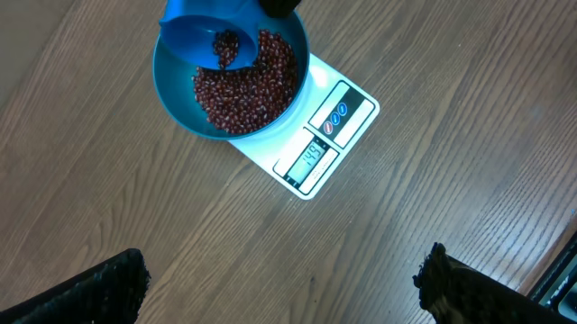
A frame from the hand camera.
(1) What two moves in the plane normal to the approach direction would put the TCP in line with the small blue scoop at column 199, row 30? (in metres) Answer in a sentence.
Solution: To line the gripper up with the small blue scoop at column 199, row 30, it should move 0.087 m left and 0.064 m up.
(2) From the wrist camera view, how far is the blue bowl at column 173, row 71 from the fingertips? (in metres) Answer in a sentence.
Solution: The distance separating the blue bowl at column 173, row 71 from the fingertips is 0.305 m.
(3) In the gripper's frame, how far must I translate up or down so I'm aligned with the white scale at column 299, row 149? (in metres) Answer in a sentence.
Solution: The up/down offset of the white scale at column 299, row 149 from the tool axis, in the gripper's frame, is 0.074 m down.
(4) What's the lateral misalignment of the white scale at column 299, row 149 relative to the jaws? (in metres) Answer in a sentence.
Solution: Measured left/right from the fingertips, the white scale at column 299, row 149 sits 0.012 m right.
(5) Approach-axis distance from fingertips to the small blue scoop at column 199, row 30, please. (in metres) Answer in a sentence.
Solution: Ignoring sideways offset, the small blue scoop at column 199, row 30 is ahead of the fingertips along the gripper's pointing direction by 0.238 m.
